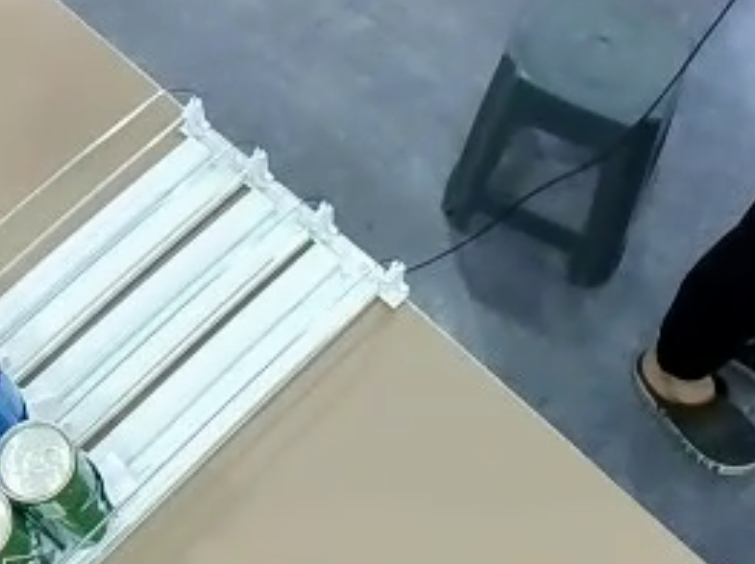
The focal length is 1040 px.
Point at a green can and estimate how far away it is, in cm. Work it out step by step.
Pixel: (44, 470)
Edge pixels: (28, 510), (83, 455)
Apparent span = sqrt((83 - 28)^2 + (510 - 455)^2) = 78 px
Real span ≈ 4.7 cm
Depth = focal length * real span / apparent span = 1040 * 4.7 / 78 = 62.7 cm
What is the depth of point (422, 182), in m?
1.895
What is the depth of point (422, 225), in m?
1.861
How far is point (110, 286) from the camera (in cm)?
79.5
